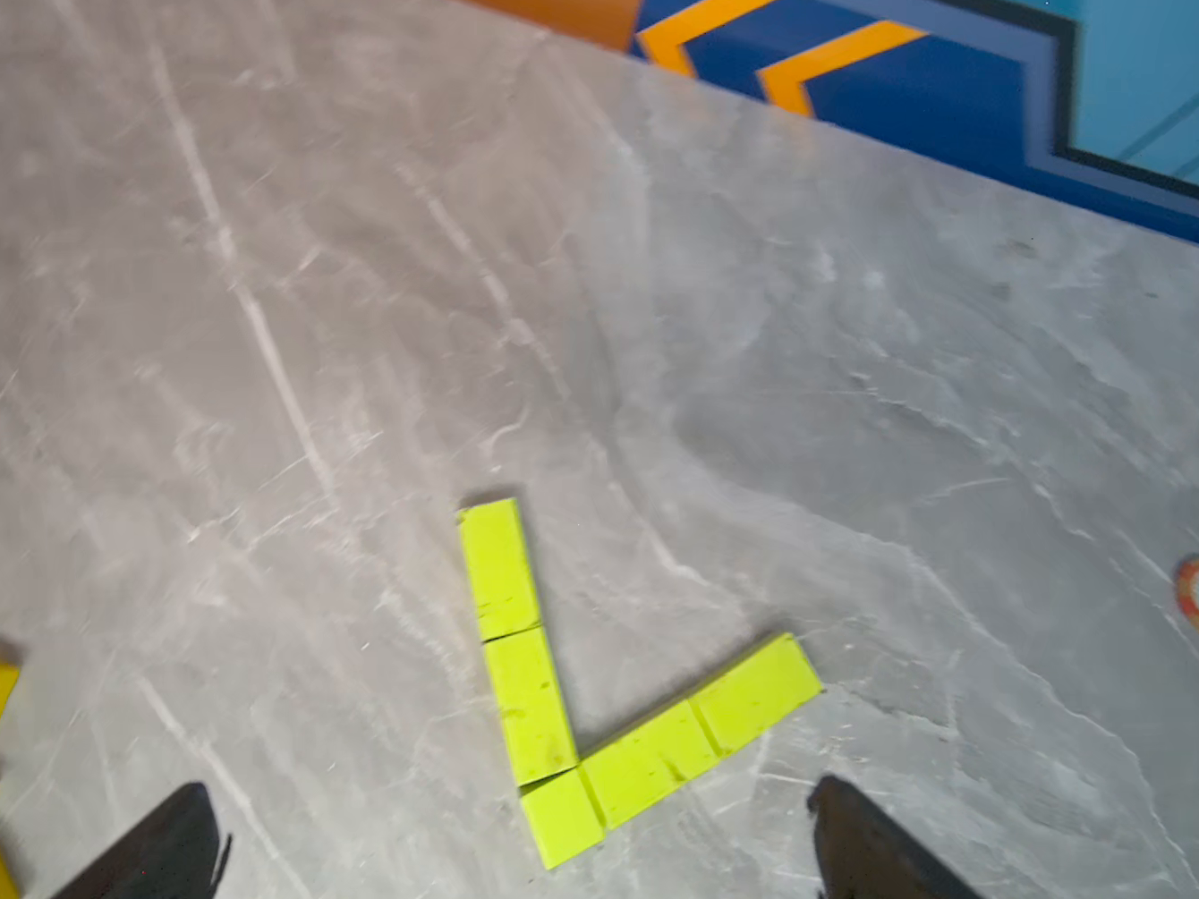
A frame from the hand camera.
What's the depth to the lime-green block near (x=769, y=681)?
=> 29.4 cm.
